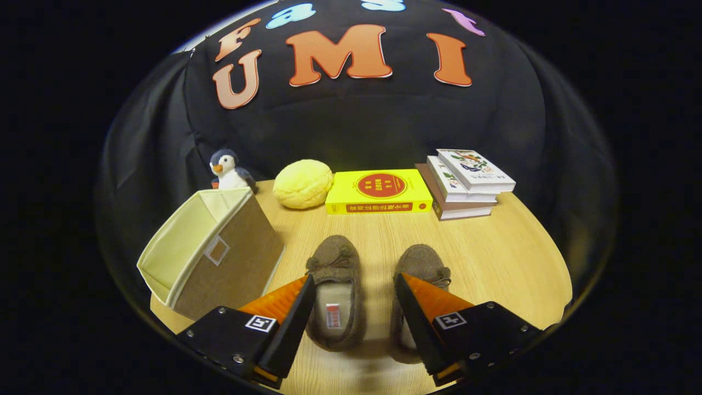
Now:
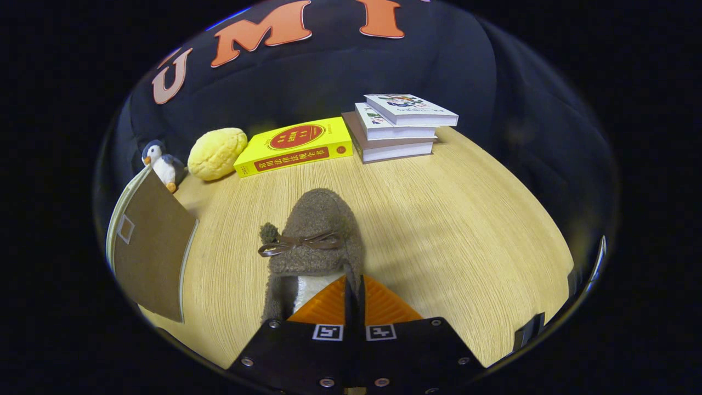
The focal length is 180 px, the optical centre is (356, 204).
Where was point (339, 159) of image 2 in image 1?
[419, 214]
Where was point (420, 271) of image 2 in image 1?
hidden
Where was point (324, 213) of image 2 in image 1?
[431, 264]
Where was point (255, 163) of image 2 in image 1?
[347, 205]
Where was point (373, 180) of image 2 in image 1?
[447, 236]
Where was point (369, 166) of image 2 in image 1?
[444, 223]
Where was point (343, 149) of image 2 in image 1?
[424, 206]
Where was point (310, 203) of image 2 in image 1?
[419, 256]
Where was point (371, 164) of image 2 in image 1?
[445, 222]
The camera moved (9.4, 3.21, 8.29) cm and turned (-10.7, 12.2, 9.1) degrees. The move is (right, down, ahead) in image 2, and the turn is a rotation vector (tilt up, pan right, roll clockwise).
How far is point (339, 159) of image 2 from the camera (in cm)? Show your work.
Same point in image 1: (419, 214)
Lens distortion: too large to triangulate
Depth ≈ 35.7 cm
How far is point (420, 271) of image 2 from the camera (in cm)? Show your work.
Same point in image 1: hidden, so can't triangulate
Depth ≈ 17.7 cm
